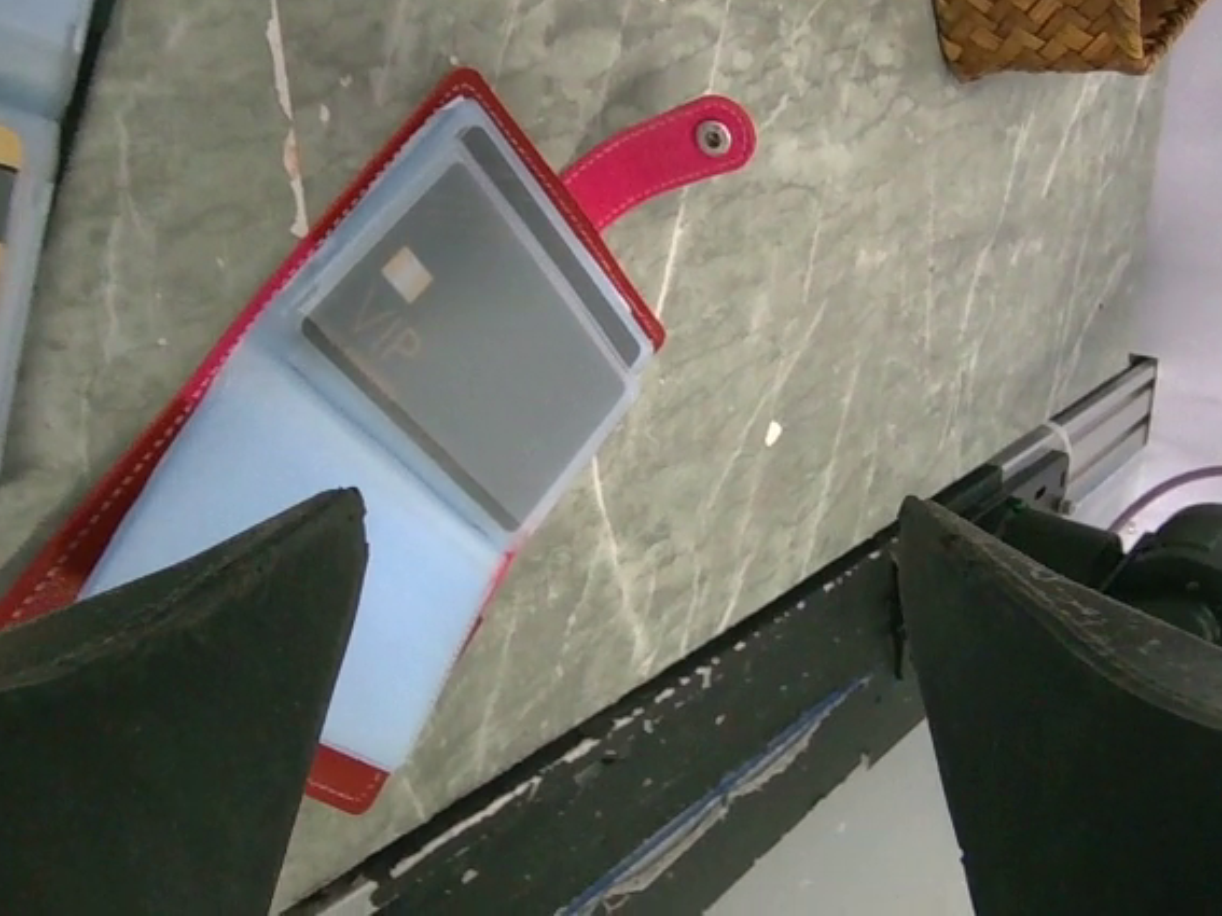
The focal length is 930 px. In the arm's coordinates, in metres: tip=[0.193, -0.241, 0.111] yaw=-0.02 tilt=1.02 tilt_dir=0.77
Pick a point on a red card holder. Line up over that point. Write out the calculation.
Red card holder: at (690, 145)
Spot straight below the gripper: (336, 416)
Gap right in the image ≈ 0.096 m
Gap up in the image ≈ 0.061 m
Image right, in the arm's axes = (cos(yaw), sin(yaw)) = (cos(-0.02), sin(-0.02)) = (1.000, -0.020)
Image up, in the arm's axes = (-sin(yaw), cos(yaw)) = (0.020, 1.000)
Move = gap right × image right + gap up × image up = 0.096 × (1.000, -0.020) + 0.061 × (0.020, 1.000) = (0.097, 0.059) m
Goal = tip + move = (0.193, -0.241) + (0.097, 0.059) = (0.290, -0.182) m
Distance to move = √(0.097² + 0.059²) = 0.114 m
Lined up before the move (within 0.02 m)? 0.114 ≥ 0.02, so no
